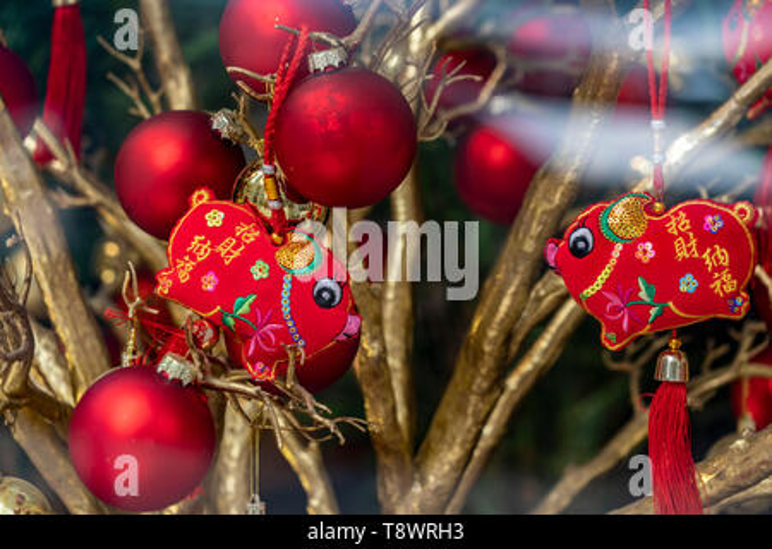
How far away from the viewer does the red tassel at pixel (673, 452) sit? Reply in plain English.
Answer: The camera sees the red tassel at pixel (673, 452) at a depth of 57.0 centimeters.
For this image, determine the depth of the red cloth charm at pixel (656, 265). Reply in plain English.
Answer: The estimated depth of the red cloth charm at pixel (656, 265) from the camera is 54.7 centimeters.
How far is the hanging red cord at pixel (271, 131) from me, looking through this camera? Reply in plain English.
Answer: In this image, the depth of the hanging red cord at pixel (271, 131) is roughly 52.4 centimeters.
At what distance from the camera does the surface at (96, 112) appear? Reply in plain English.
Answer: The estimated depth of the surface at (96, 112) from the camera is 75.9 centimeters.
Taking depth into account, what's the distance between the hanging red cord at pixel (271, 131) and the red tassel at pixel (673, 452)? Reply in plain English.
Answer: As the crow flies, the hanging red cord at pixel (271, 131) to the red tassel at pixel (673, 452) is 21.3 centimeters.
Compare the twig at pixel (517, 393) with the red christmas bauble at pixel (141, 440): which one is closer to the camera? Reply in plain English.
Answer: Comparing the twig at pixel (517, 393) with the red christmas bauble at pixel (141, 440), the nearer to the camera is the red christmas bauble.
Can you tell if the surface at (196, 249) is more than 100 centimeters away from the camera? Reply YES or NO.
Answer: NO
